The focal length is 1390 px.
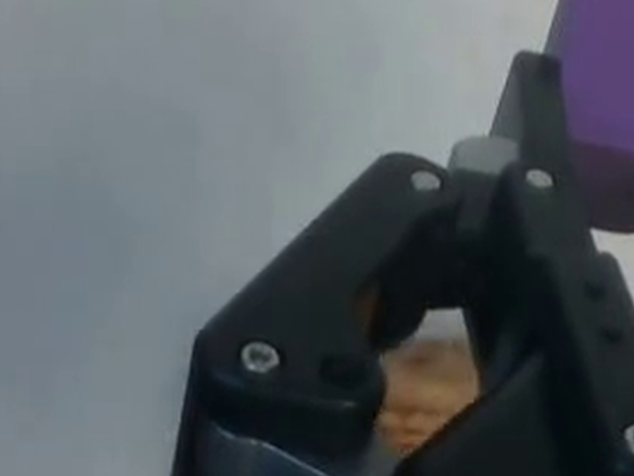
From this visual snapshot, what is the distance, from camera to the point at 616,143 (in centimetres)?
21.6

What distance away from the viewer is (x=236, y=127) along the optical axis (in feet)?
1.457

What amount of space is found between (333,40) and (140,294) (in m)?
0.112

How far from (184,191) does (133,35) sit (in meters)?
0.053

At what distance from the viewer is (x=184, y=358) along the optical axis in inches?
19.19

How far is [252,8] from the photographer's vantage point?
42.6 centimetres

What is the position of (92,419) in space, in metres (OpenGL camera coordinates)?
(-0.080, -0.065, -0.503)

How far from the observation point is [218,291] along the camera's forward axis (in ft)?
1.555

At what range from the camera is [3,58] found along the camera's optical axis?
440 millimetres

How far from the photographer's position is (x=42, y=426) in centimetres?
50.6

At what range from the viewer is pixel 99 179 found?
1.499 ft

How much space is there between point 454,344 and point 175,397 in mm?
102

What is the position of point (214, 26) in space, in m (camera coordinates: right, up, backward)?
(-0.031, 0.063, -0.429)

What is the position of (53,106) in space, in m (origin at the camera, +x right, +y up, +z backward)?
(-0.081, 0.040, -0.446)

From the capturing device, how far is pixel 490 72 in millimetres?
429

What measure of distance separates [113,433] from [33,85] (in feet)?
0.436
